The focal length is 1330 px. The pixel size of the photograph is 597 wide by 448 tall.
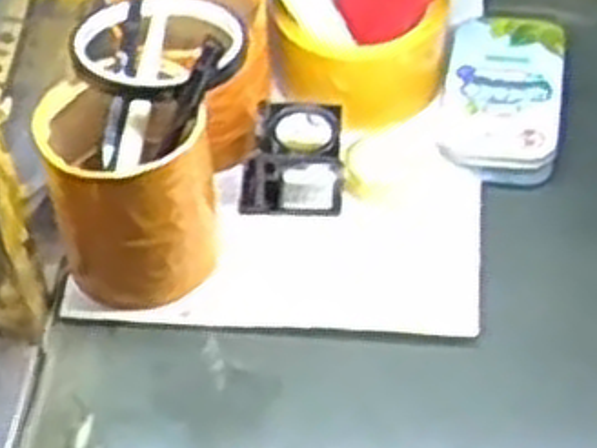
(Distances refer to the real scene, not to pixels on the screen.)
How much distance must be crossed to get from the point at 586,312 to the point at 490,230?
68 mm

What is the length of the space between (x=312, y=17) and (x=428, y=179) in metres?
0.110

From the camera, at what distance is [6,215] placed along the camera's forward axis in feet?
1.990

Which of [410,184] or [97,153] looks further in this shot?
[410,184]

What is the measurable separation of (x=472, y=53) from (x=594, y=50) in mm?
72

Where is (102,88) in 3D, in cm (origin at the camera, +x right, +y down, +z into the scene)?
(-9.4, -6.5, 64.0)

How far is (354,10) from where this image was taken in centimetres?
79.6

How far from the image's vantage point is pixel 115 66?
652mm

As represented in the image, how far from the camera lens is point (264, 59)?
742 millimetres

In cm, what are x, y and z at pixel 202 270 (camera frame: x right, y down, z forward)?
(-4.9, 2.4, 68.4)

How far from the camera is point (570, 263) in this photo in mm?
707

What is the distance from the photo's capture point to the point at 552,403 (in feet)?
2.224

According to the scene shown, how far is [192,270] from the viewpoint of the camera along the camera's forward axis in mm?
677

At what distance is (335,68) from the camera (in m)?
0.760

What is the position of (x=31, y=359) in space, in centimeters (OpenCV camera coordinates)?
(-13.6, 6.9, 67.2)

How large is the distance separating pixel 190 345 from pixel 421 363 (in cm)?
11.6

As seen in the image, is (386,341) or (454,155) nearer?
(386,341)

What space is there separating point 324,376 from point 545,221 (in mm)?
159

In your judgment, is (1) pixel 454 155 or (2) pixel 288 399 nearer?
(2) pixel 288 399

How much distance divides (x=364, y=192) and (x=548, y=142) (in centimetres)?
10.2

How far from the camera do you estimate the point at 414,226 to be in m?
0.720
